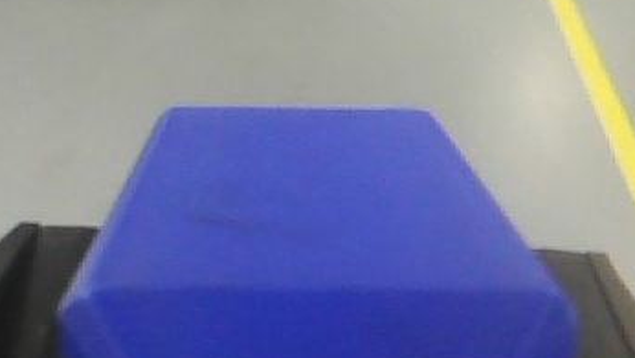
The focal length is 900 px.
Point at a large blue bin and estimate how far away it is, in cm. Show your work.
Position in the image: (318, 340)
Opposite edges: (63, 348), (573, 348)
Apparent size = 573 - 63 = 510 px
Real size ≈ 4.3 cm
Distance from the camera = focal length * real size / apparent size = 900 * 4.3 / 510 = 7.6 cm
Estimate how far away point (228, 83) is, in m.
1.893
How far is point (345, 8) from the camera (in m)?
2.129
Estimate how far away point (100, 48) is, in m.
2.033
